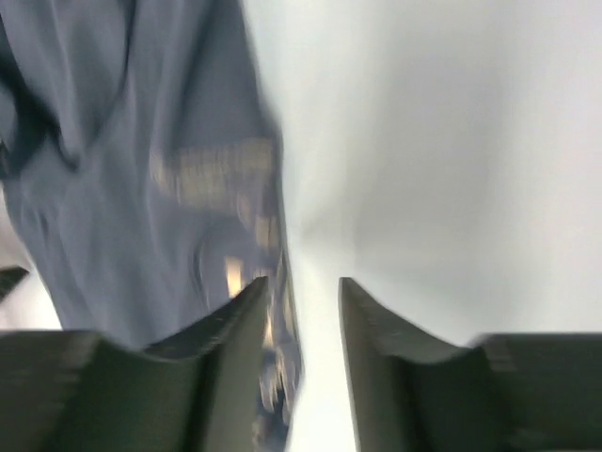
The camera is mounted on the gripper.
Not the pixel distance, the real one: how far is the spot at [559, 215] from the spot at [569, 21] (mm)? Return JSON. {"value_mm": 62}
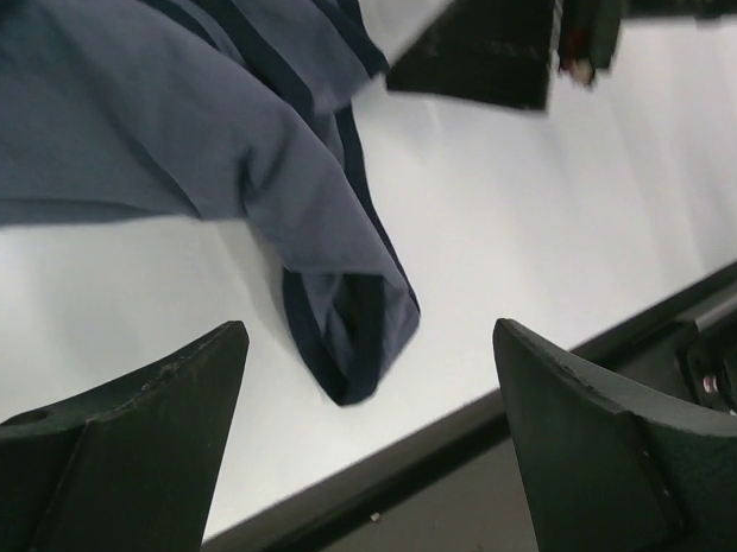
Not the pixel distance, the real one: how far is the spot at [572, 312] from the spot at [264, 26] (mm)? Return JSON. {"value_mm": 280}
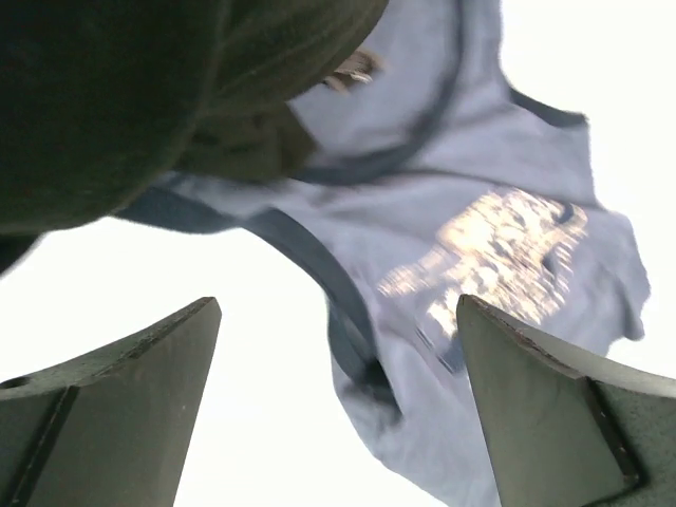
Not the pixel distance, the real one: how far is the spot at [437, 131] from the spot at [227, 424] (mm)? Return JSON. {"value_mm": 263}
